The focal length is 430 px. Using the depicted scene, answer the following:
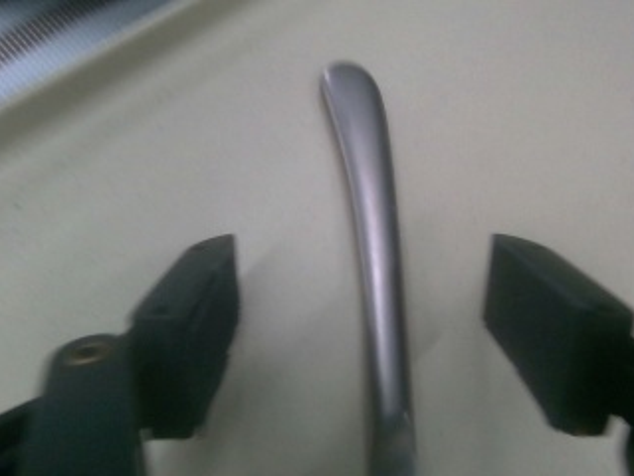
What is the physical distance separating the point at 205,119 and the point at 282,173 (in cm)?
2.9

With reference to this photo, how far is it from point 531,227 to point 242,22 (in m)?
0.113

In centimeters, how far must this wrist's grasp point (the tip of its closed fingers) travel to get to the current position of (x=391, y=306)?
1.4

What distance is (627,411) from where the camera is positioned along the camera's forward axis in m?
0.065

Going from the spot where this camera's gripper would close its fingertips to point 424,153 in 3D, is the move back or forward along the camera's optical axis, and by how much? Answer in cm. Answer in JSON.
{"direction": "forward", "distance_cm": 2.1}

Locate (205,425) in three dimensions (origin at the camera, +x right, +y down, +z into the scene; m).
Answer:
(-0.026, 0.044, 0.101)

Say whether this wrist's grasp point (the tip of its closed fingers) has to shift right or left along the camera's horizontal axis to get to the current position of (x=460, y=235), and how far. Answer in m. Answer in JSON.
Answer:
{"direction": "right", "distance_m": 0.031}

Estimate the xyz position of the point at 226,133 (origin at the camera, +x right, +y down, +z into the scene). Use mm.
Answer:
(-27, -31, 128)

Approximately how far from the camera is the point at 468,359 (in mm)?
113

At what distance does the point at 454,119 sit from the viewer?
13.8 cm

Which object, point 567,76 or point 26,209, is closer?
point 26,209

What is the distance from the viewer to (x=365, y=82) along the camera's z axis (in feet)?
0.451

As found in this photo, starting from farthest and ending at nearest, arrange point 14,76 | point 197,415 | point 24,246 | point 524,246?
point 14,76, point 24,246, point 524,246, point 197,415

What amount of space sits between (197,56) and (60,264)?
0.075m

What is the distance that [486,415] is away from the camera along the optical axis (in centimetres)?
10.8

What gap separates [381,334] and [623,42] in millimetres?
147

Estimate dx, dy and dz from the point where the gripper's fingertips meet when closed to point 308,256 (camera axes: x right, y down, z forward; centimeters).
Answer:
(-1.4, -0.1, 0.6)

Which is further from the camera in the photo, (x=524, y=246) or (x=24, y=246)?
(x=24, y=246)

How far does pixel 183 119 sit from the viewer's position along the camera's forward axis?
128 mm

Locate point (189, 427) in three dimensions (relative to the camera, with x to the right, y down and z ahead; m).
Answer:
(-0.020, 0.029, 0.066)

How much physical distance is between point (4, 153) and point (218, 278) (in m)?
0.083

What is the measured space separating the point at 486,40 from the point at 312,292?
0.366 ft

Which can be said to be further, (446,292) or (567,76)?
(567,76)

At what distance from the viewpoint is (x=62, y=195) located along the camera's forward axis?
117 mm

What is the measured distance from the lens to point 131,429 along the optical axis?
0.162 ft

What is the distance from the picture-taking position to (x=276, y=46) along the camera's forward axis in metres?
0.141

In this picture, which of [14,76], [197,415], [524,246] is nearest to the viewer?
[197,415]
